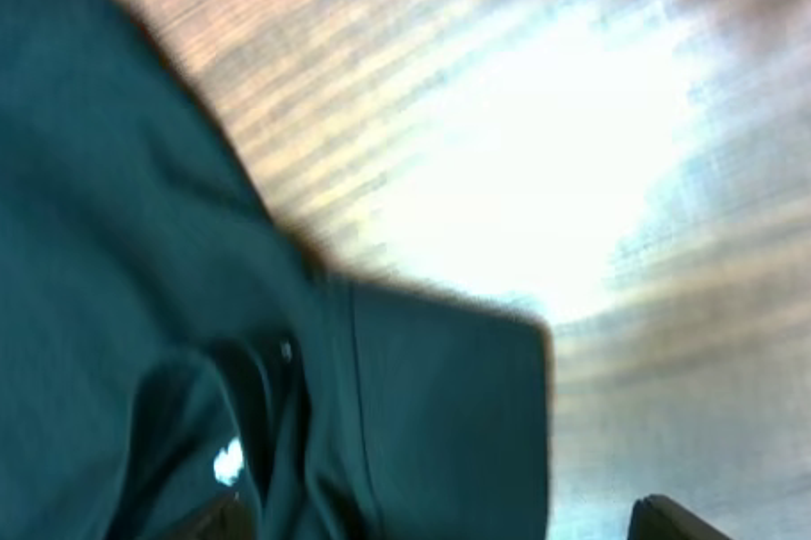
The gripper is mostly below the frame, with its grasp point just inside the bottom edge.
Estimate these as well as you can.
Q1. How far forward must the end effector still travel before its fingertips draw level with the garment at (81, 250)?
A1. 13.9 cm.

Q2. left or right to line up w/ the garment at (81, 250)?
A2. Left.

